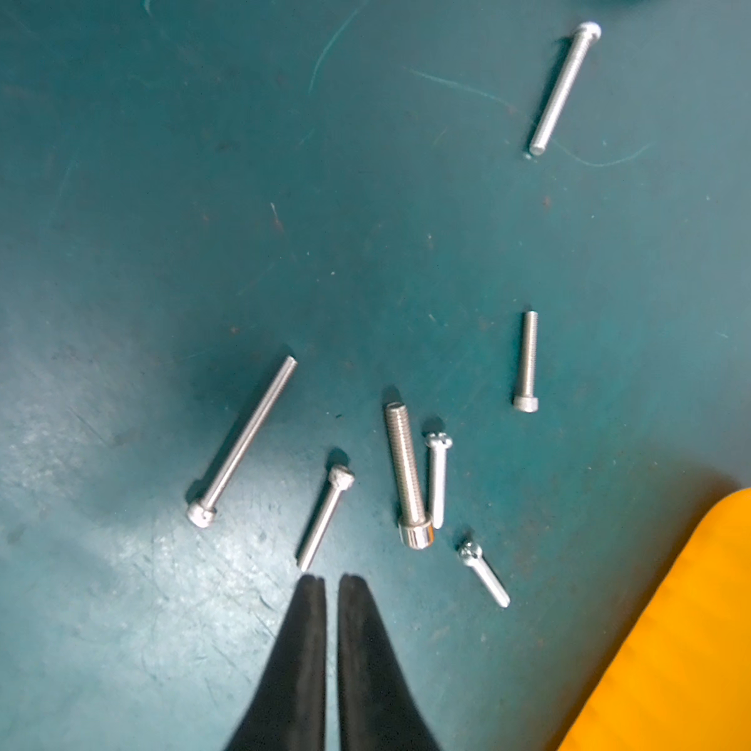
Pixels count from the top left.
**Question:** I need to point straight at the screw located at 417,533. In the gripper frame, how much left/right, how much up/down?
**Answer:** Right by 2.8 centimetres, then down by 2.6 centimetres.

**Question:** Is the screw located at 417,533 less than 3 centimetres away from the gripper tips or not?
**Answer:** No.

